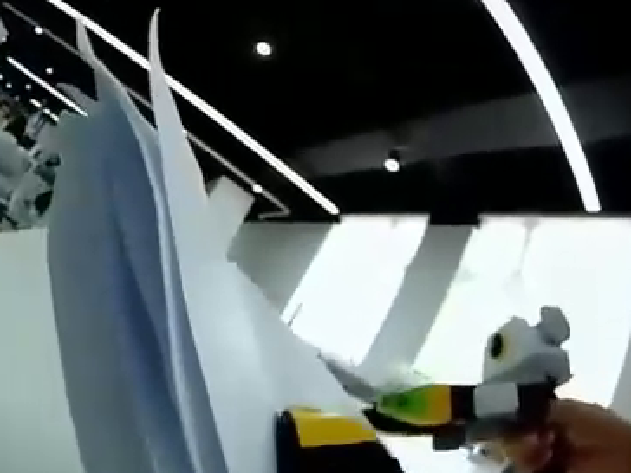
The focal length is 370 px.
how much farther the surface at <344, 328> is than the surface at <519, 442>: 3.73 m
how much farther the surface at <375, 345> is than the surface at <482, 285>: 0.48 m
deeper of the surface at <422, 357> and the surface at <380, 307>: The surface at <380, 307>
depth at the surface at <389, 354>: 3.30 m
